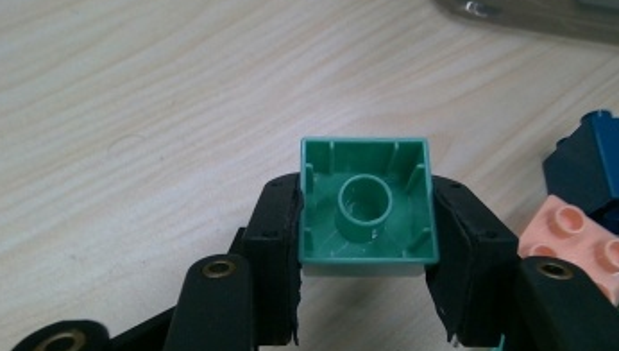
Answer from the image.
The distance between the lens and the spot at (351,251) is 10.0 cm.
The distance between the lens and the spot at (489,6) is 18.5 cm.
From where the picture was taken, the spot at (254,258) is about 7.6 cm away.
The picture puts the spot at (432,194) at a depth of 9.4 cm.
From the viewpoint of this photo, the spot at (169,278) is 13.6 cm away.
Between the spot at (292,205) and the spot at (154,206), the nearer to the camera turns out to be the spot at (292,205).
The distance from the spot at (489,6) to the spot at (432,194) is 13.8 cm.
